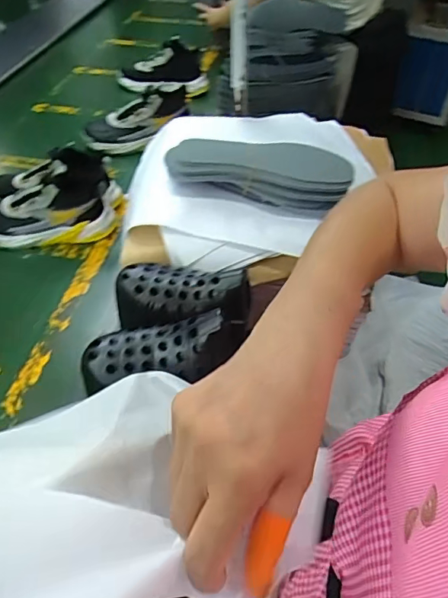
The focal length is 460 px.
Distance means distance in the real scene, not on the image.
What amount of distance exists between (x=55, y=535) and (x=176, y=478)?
0.064 meters

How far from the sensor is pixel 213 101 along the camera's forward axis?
1200 mm

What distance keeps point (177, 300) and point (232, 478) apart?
1.033 feet

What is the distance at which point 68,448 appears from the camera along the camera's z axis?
0.266 metres

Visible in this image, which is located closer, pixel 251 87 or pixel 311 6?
pixel 251 87

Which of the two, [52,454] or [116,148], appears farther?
[116,148]

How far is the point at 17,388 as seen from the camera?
0.728m

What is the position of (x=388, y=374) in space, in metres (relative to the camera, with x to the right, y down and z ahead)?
(0.391, 0.179, 1.103)

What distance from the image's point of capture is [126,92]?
4.732ft

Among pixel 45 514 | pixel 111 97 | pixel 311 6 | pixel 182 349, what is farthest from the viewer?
pixel 111 97

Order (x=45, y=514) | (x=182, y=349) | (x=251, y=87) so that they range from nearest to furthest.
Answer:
(x=45, y=514) < (x=182, y=349) < (x=251, y=87)

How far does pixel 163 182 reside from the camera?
2.216 ft

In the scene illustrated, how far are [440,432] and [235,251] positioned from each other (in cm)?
39.7

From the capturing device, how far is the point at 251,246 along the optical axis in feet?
1.966

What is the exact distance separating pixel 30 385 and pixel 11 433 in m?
0.468

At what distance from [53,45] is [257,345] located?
64.78 inches

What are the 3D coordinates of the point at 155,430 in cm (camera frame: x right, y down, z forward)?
(-4.2, 8.1, 28.7)

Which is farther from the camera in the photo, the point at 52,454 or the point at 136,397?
the point at 136,397

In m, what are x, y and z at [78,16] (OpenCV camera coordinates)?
(-0.686, -1.337, 2.167)

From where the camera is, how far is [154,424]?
29.1 centimetres

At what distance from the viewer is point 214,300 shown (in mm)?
506

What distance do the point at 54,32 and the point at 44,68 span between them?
33.36 inches

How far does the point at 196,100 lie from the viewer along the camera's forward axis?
1216mm
